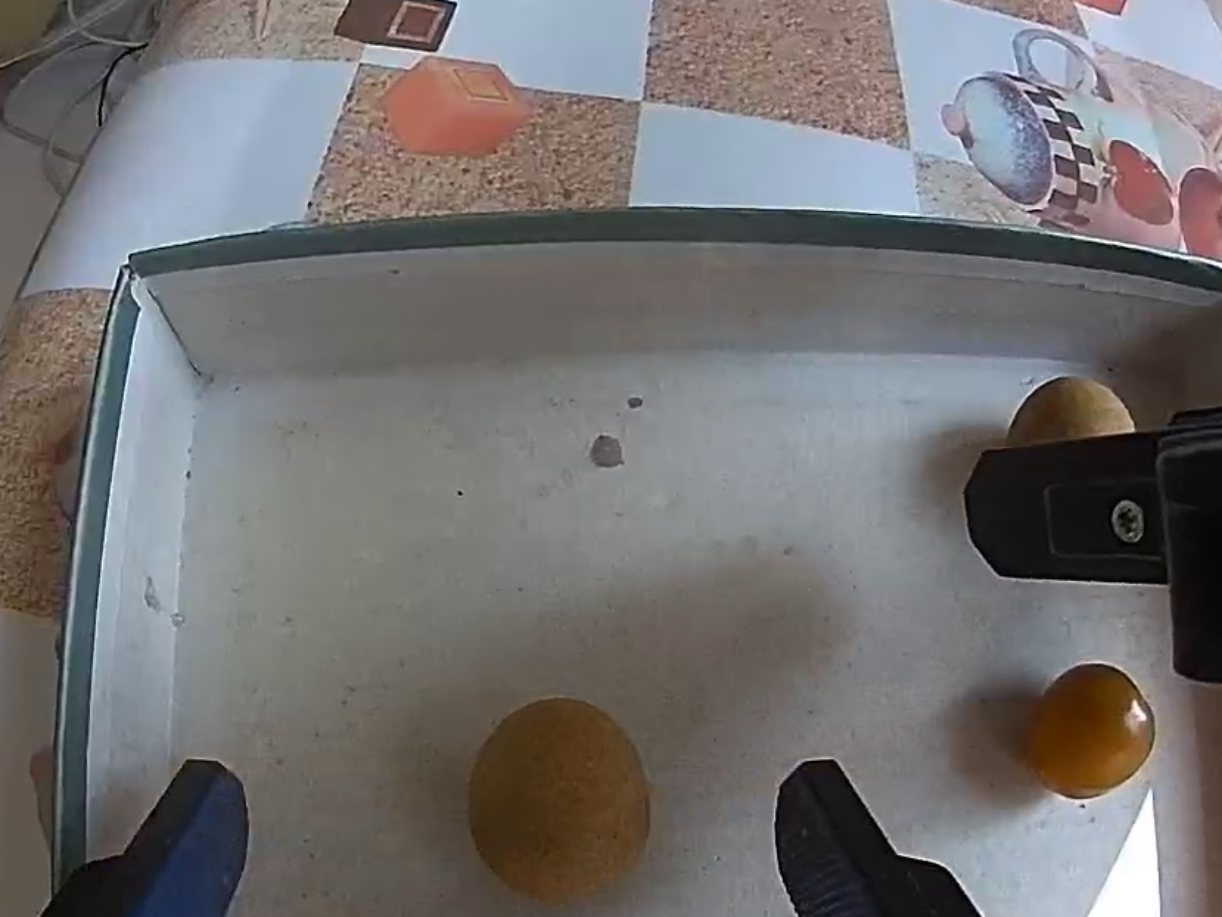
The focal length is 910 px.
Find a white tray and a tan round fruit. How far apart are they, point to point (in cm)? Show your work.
White tray: at (350, 528), depth ≈ 14.9 cm
Tan round fruit: at (554, 788), depth ≈ 12.0 cm
Gap across the image ≈ 4.8 cm
Depth gap = 14.9 - 12.0 = 2.9 cm
Distance = sqrt(gap across the image^2 + depth gap^2) = sqrt(4.8^2 + 2.9^2) = 5.6 cm
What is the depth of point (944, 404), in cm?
15.3
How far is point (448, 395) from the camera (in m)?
0.15
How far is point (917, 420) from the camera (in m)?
0.15
